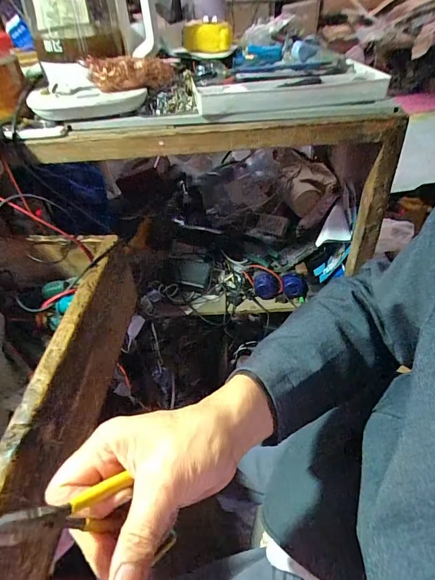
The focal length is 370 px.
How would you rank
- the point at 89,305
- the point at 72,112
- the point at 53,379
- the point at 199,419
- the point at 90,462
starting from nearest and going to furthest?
1. the point at 90,462
2. the point at 199,419
3. the point at 53,379
4. the point at 89,305
5. the point at 72,112

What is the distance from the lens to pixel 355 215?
67.6 centimetres

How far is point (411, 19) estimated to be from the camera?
6.662ft

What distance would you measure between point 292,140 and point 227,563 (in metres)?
0.557

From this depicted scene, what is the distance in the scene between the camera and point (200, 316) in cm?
80.2

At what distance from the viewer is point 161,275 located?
2.716ft

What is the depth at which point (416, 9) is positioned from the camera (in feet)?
6.758

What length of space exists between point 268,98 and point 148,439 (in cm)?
47.3

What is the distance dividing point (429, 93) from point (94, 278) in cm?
204.2

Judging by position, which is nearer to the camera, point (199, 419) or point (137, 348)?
point (199, 419)

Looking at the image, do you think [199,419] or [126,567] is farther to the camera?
[199,419]

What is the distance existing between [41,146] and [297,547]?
585 millimetres

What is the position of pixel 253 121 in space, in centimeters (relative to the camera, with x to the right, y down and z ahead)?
(5.1, -23.7, 51.7)

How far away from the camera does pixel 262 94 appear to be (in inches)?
20.48

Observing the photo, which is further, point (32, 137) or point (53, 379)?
point (32, 137)

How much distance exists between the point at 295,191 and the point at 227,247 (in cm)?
20.0

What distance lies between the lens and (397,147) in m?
0.524

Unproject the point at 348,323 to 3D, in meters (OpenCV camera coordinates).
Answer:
(0.128, 0.033, 0.360)

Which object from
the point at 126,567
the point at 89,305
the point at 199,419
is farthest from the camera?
the point at 89,305

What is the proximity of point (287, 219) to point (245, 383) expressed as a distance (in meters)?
0.610

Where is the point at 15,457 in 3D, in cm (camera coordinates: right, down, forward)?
(-16.0, 13.3, 29.1)

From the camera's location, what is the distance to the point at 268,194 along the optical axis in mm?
878

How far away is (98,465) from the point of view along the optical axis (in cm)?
23.0
